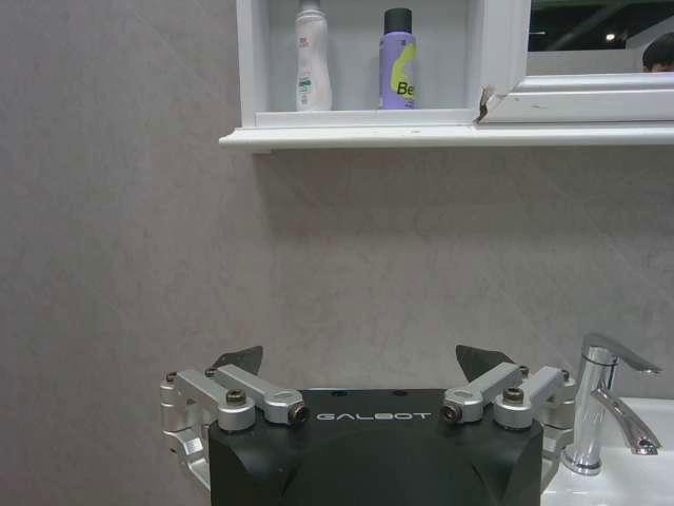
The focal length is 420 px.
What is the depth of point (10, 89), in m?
0.625
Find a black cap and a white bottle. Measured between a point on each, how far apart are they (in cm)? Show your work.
Black cap: at (396, 18), depth: about 49.4 cm
White bottle: at (314, 92), depth: about 51.2 cm
Difference in the image plane: about 12.9 cm
Depth difference = 51.2 - 49.4 = 1.8 cm
Distance = sqrt(difference in the image plane^2 + depth difference^2) = sqrt(12.9^2 + 1.8^2) = 13.0 cm
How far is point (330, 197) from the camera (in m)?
0.611
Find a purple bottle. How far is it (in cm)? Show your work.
Location: (396, 46)
Edge pixels: (380, 58), (415, 59)
Apparent size = sqrt((415 - 380)^2 + (59 - 58)^2) = 35 px
True size: about 4.2 cm
Depth = focal length * true size / apparent size = 420 * 4.2 / 35 = 50.4 cm
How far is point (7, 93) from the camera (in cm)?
62.6
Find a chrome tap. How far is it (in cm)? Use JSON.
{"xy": [602, 352], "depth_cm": 51.9}
